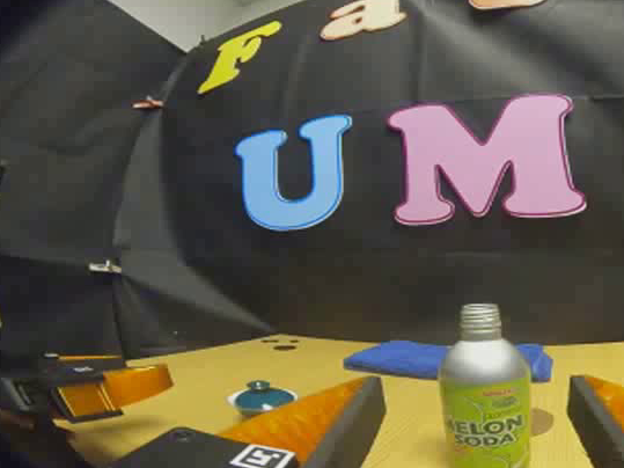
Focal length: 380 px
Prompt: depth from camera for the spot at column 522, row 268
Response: About 605 millimeters.

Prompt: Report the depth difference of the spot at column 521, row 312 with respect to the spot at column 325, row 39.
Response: Around -204 millimeters, I think.

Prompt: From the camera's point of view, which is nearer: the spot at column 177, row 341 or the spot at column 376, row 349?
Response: That's the spot at column 376, row 349.

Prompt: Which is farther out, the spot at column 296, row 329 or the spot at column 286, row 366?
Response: It would be the spot at column 296, row 329.

